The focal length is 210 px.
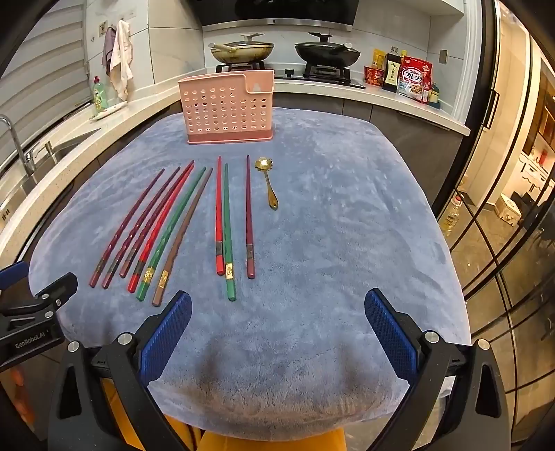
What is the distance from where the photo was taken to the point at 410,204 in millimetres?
289

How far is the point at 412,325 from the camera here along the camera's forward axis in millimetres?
73

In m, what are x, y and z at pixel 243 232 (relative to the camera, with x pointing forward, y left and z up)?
(0.246, 0.041, 0.001)

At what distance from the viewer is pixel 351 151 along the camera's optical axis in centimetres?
39.3

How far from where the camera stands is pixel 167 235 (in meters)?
0.234

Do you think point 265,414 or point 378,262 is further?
point 378,262

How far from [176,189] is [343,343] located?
293 mm

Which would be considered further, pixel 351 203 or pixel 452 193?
pixel 452 193

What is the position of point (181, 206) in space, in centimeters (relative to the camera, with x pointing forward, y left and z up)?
(26.8, 13.2, 3.6)

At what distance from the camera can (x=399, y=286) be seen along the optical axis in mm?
202

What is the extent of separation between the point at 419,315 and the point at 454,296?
6.9 centimetres

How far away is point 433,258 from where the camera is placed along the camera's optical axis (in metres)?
0.224

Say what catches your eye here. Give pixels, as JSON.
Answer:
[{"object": "glass door", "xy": [502, 207]}]

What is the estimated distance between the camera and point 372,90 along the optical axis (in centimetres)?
71.6

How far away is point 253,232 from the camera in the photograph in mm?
246

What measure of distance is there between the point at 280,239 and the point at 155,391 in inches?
8.05

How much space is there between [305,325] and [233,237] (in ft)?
0.408

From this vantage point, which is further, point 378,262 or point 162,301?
point 378,262
